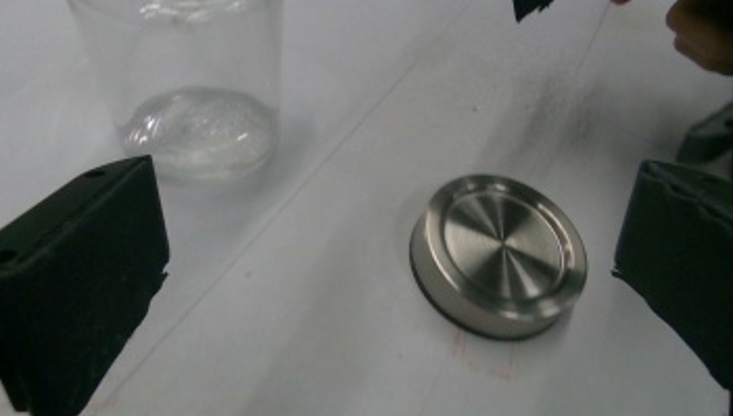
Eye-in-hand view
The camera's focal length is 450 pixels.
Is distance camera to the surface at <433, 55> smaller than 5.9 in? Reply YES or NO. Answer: NO
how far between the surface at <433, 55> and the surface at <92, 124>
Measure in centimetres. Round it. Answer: 20 cm
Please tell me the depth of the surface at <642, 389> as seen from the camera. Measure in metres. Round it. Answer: 0.18 m
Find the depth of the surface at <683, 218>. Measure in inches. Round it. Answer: 3 in
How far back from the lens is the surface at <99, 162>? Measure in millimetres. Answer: 203 mm
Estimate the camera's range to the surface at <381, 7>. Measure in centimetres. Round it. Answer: 32 cm
